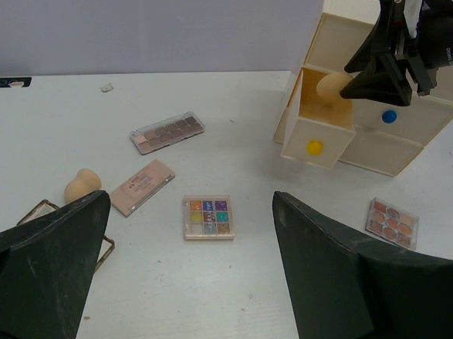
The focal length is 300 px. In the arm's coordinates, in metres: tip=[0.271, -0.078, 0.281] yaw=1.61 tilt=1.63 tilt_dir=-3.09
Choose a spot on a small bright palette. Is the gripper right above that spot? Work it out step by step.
Small bright palette: at (208, 213)
Going straight down, the gripper lands at: (169, 335)
Offset right in the image ≈ 0.045 m
Offset up in the image ≈ 0.161 m
Image right, in the arm's axes = (cos(yaw), sin(yaw)) = (cos(1.61), sin(1.61)) = (-0.039, 0.999)
Image up, in the arm's axes = (-sin(yaw), cos(yaw)) = (-0.999, -0.039)
Move = offset right * image right + offset up * image up = 0.045 * (-0.039, 0.999) + 0.161 * (-0.999, -0.039) = (-0.163, 0.039) m
Target = tip + move = (0.271, -0.078) + (-0.163, 0.039) = (0.108, -0.039) m
Length of the move = sqrt((-0.163)^2 + 0.039^2) = 0.168 m
Lined up (within 0.02 m)? 0.168 >= 0.02, so no
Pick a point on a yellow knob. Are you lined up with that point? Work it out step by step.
Yellow knob: at (315, 148)
Going straight down, the gripper lands at: (169, 335)
Offset right in the image ≈ 0.172 m
Offset up in the image ≈ 0.196 m
Image right, in the arm's axes = (cos(yaw), sin(yaw)) = (cos(1.61), sin(1.61)) = (-0.039, 0.999)
Image up, in the arm's axes = (-sin(yaw), cos(yaw)) = (-0.999, -0.039)
Move = offset right * image right + offset up * image up = 0.172 * (-0.039, 0.999) + 0.196 * (-0.999, -0.039) = (-0.203, 0.164) m
Target = tip + move = (0.271, -0.078) + (-0.203, 0.164) = (0.068, 0.086) m
Length of the move = sqrt((-0.203)^2 + 0.164^2) = 0.261 m
Lined up (within 0.02 m)? 0.261 >= 0.02, so no
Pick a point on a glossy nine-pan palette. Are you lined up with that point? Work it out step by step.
Glossy nine-pan palette: at (152, 138)
Going straight down, the gripper lands at: (169, 335)
Offset right in the image ≈ -0.055 m
Offset up in the image ≈ 0.309 m
Image right, in the arm's axes = (cos(yaw), sin(yaw)) = (cos(1.61), sin(1.61)) = (-0.039, 0.999)
Image up, in the arm's axes = (-sin(yaw), cos(yaw)) = (-0.999, -0.039)
Move = offset right * image right + offset up * image up = -0.055 * (-0.039, 0.999) + 0.309 * (-0.999, -0.039) = (-0.307, -0.067) m
Target = tip + move = (0.271, -0.078) + (-0.307, -0.067) = (-0.036, -0.145) m
Length of the move = sqrt((-0.307)^2 + (-0.067)^2) = 0.314 m
Lined up (within 0.02 m)? 0.314 >= 0.02, so no
